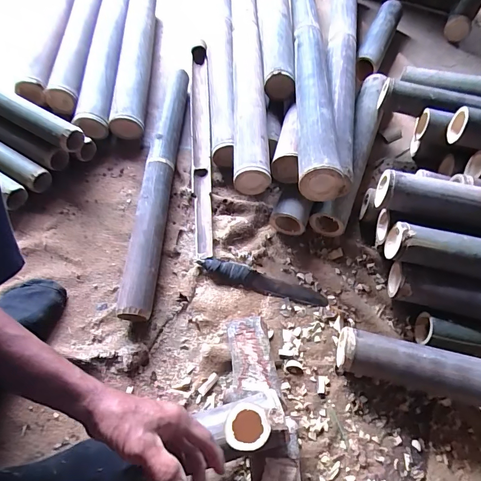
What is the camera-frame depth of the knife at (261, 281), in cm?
70.9
